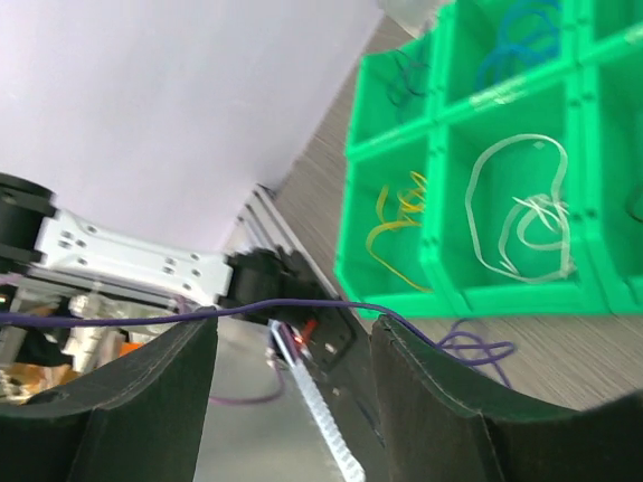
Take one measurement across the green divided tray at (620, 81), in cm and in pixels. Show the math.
Physical size ≈ 17.8 cm
Opposite edges: (619, 47), (619, 312)
Size in pixels = 312 - 47 = 265 px
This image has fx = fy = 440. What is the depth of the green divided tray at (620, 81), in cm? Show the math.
Depth = focal length * physical size / size in pixels = 440 * 17.8 / 265 = 29.6 cm
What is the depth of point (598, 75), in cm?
30.2
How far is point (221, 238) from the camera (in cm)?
85.8
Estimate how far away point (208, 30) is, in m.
0.64
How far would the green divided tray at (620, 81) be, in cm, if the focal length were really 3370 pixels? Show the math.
Depth = focal length * physical size / size in pixels = 3370 * 17.8 / 265 = 226.4 cm
